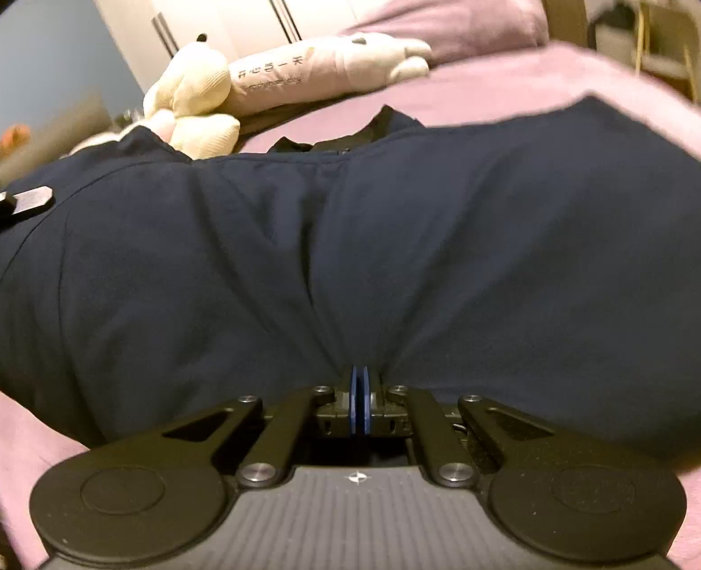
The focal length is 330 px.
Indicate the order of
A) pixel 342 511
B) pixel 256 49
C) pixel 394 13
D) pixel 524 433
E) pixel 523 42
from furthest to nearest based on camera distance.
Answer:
pixel 256 49 → pixel 394 13 → pixel 523 42 → pixel 524 433 → pixel 342 511

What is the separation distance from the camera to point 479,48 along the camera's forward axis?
1.922ft

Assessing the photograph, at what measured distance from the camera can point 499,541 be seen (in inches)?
1.41

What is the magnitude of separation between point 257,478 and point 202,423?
0.029 m

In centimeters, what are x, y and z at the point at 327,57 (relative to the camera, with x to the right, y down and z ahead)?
(-5.0, -47.2, 57.8)

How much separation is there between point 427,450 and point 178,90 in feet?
2.828

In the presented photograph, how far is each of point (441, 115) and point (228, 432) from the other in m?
0.453

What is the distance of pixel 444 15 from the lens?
1.869 feet

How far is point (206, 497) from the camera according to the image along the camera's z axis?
0.148ft

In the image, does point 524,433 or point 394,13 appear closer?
point 524,433

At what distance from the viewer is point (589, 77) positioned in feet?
1.215

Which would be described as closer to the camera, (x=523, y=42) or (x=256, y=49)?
(x=523, y=42)

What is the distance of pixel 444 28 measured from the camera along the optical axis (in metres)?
0.581

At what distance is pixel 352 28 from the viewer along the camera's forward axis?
0.706 m

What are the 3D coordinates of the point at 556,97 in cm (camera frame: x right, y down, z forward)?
(28.1, -26.2, 34.2)

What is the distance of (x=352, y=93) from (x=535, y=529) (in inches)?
29.77

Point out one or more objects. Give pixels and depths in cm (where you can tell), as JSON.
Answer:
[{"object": "purple bed", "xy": [509, 81], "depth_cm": 43.0}, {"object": "long pink plush", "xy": [307, 72], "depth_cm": 59.6}, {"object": "large dark navy garment", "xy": [353, 242]}]

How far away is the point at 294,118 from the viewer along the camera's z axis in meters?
0.681
